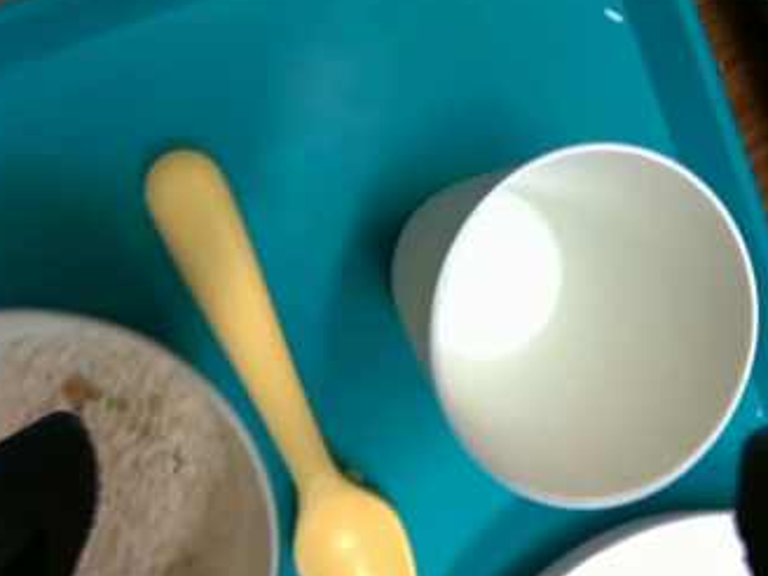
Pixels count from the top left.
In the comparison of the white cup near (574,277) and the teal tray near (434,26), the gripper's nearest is the white cup.
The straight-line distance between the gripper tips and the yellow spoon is 15 centimetres.
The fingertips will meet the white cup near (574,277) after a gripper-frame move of 5 centimetres to the right, 5 centimetres down and 12 centimetres forward.
